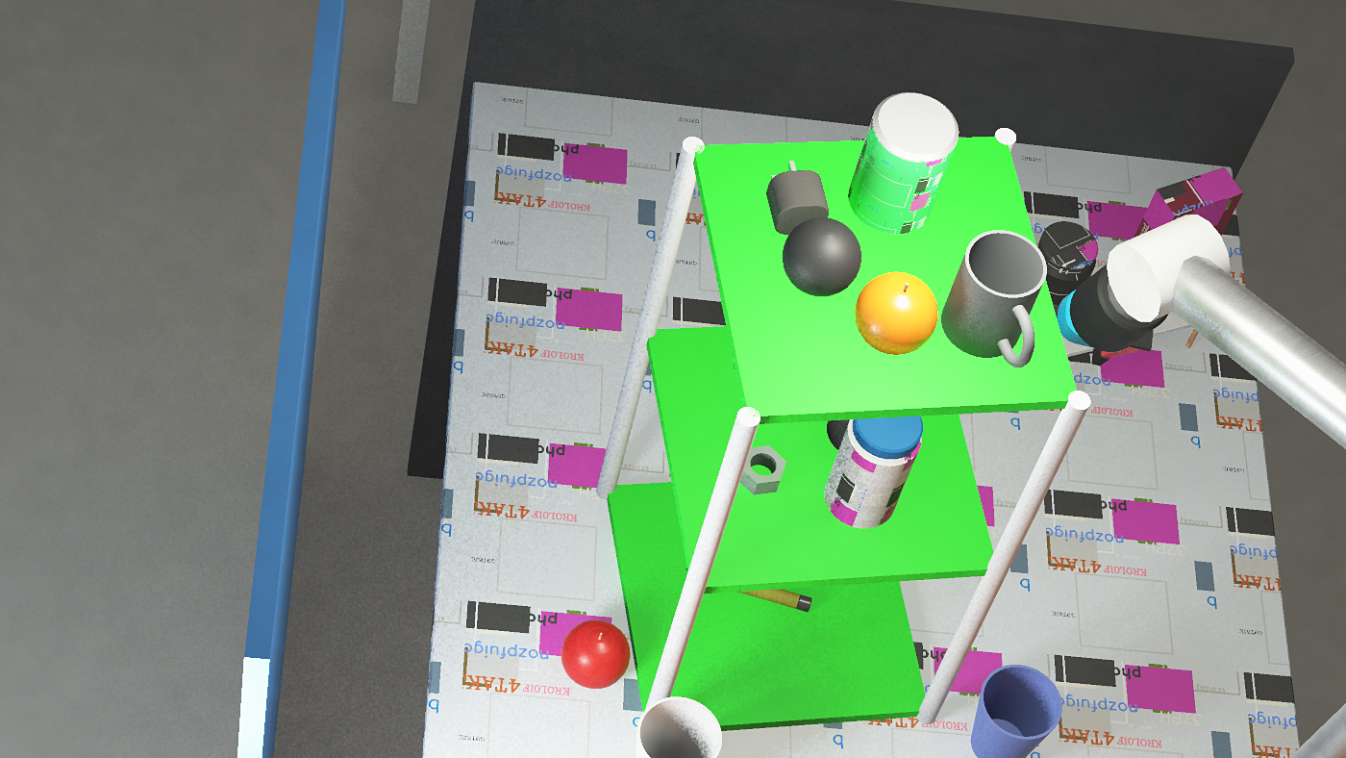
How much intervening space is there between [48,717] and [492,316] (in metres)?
0.970

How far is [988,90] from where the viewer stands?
3.256 m

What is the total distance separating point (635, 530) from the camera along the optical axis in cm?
294.3

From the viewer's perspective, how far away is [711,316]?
312.5 cm

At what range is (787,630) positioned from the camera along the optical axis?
9.529 ft

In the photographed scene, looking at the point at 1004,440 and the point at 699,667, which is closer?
the point at 699,667

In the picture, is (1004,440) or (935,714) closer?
(935,714)

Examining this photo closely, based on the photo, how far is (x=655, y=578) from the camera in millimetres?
2915

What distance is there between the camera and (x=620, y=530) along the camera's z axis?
2940 mm

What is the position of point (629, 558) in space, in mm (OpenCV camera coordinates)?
(-44, 182, 2923)

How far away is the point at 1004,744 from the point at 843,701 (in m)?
0.168

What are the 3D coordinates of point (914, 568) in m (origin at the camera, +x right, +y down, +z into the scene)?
(0.221, 0.173, 2.636)

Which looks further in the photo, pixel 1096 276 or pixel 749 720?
pixel 749 720

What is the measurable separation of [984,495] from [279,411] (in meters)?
0.932

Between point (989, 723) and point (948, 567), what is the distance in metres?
0.229

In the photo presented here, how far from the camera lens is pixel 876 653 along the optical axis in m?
2.905

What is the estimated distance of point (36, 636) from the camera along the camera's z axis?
3.720m

